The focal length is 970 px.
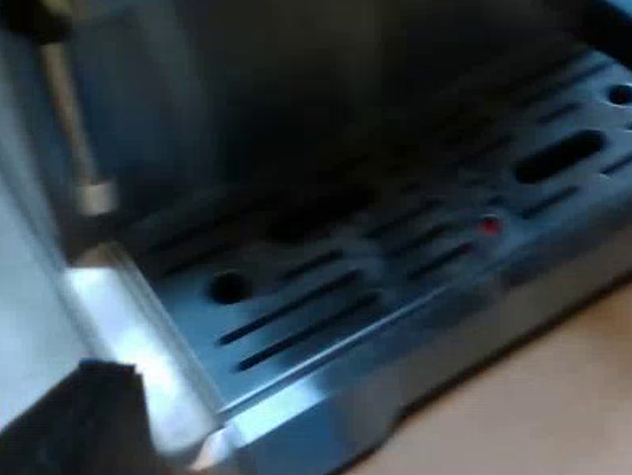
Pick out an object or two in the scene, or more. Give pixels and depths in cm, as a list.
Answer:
- machine [269,39]: 42.6 cm
- tray [349,337]: 38.9 cm
- table [623,361]: 43.7 cm

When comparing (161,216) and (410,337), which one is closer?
(410,337)

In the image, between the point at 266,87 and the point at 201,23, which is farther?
the point at 266,87

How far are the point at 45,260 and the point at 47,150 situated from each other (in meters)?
0.063

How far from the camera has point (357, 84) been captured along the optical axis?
0.469 m

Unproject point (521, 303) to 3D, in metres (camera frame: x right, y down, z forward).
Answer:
(0.088, 0.028, 0.412)

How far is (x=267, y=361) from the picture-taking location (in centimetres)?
38.3

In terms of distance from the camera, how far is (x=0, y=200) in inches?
18.74

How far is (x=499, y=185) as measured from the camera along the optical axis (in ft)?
1.458

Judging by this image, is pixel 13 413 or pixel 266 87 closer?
pixel 13 413

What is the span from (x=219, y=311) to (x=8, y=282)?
9.9cm

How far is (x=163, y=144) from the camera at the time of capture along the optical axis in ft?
1.404

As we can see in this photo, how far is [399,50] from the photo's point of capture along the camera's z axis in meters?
0.470

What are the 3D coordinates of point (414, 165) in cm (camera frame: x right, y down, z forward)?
(4.7, -3.4, 46.0)

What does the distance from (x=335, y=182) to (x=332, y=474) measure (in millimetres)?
132

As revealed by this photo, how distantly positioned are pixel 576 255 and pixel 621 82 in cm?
12.1

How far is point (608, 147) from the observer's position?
456 mm

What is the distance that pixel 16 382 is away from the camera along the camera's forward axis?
0.395 m
